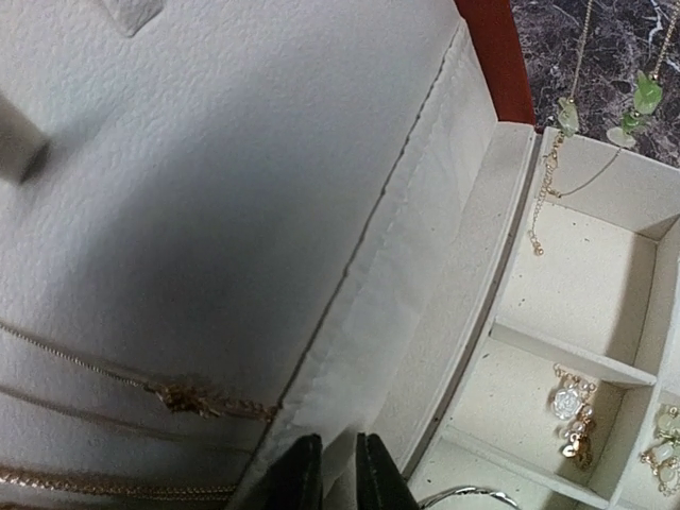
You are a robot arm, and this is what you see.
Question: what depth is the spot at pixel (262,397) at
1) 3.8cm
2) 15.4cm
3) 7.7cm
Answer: 3

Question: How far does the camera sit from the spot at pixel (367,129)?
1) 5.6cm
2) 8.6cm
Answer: 2

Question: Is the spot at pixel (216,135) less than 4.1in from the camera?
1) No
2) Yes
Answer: 2

